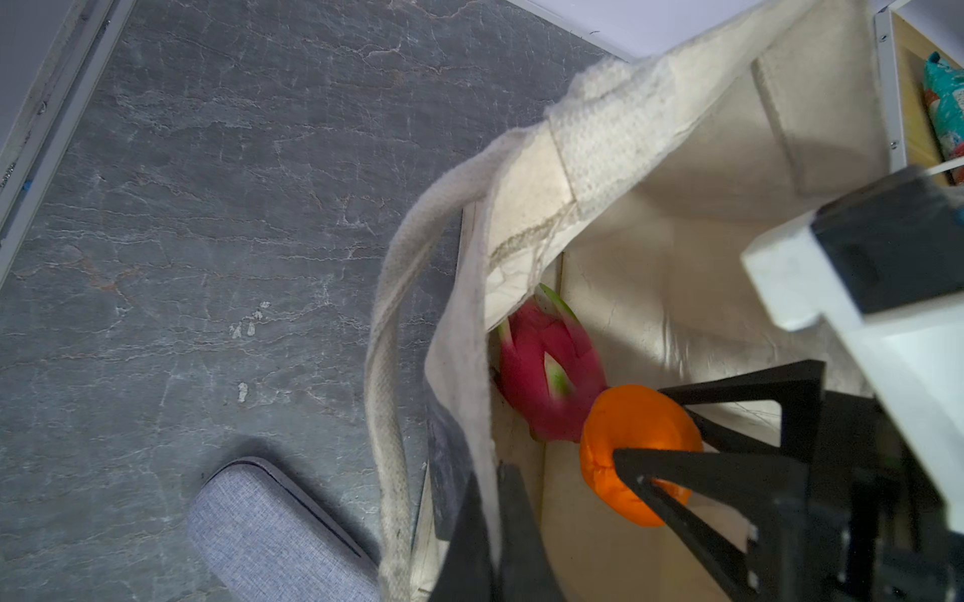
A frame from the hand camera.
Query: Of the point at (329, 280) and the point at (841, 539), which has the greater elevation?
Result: point at (841, 539)
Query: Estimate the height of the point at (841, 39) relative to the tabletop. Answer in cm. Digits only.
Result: 28.2
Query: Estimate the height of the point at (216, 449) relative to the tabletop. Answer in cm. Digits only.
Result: 0.0
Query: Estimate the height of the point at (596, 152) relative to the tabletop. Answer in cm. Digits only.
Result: 26.6
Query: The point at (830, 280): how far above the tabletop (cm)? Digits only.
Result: 26.7
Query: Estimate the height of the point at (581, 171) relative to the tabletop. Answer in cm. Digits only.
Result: 26.3
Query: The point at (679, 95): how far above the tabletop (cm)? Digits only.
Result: 27.3
